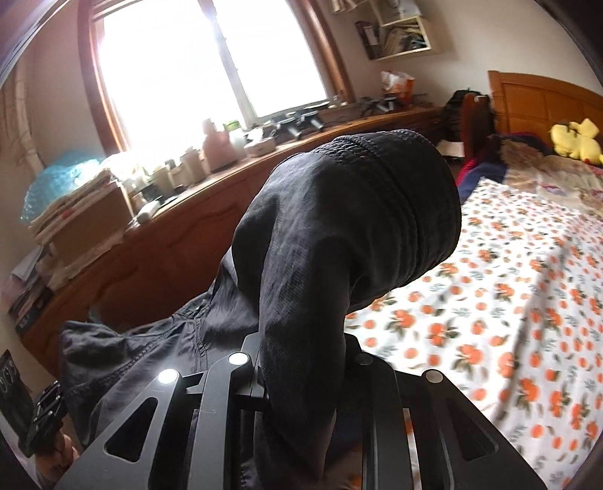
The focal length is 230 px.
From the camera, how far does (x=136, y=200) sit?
672 millimetres

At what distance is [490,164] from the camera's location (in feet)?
2.339

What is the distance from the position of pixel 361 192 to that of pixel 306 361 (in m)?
0.061

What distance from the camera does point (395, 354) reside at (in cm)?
32.0

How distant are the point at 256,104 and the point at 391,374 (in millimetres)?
1443

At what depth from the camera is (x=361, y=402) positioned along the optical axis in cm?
6.7

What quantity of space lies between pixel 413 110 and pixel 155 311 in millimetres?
1782

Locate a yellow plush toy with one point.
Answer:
(575, 141)

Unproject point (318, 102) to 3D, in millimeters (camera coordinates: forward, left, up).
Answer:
(1326, -113, 1048)

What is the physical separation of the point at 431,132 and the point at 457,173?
2.065ft

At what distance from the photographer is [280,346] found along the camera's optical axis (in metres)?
0.073

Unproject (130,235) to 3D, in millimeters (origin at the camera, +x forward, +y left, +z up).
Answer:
(570, 528, 62)

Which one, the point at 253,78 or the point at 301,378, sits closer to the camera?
the point at 301,378

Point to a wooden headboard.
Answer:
[547, 98]

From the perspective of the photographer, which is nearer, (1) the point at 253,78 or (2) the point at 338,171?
(2) the point at 338,171

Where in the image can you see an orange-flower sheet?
[509, 302]

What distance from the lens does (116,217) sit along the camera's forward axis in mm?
537

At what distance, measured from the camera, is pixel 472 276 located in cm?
38.0

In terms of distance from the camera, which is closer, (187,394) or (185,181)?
(187,394)

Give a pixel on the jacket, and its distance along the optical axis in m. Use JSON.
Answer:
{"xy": [358, 226], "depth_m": 0.078}

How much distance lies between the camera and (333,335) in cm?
7.2
